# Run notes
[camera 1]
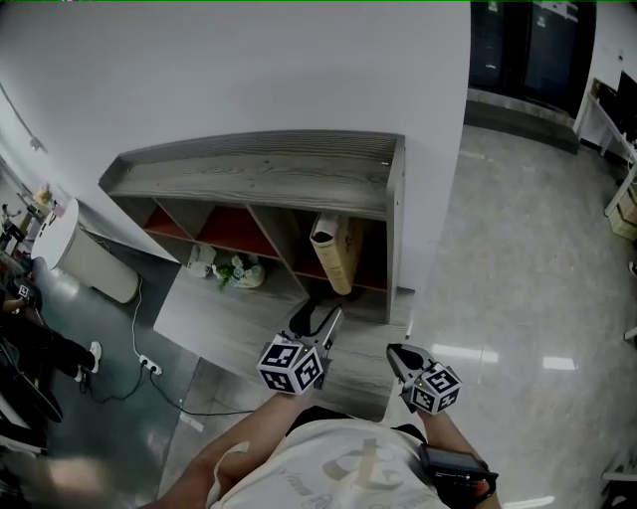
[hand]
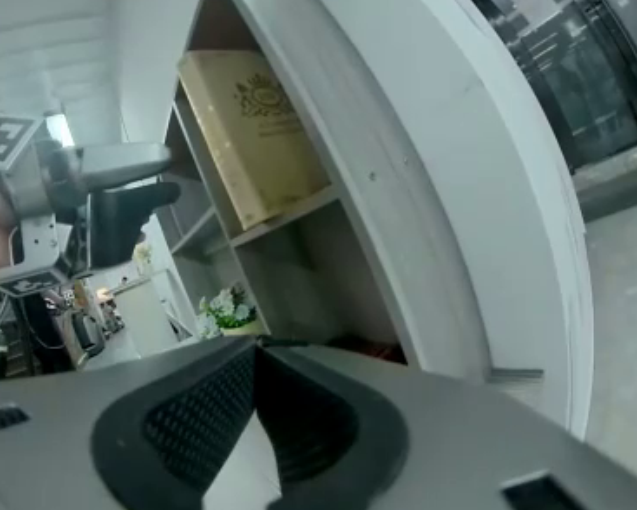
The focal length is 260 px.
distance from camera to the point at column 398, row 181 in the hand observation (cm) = 25
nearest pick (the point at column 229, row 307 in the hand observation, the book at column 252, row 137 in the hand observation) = book at column 252, row 137 in the hand observation
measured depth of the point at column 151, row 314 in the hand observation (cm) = 204
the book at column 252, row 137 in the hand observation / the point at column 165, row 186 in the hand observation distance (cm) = 11
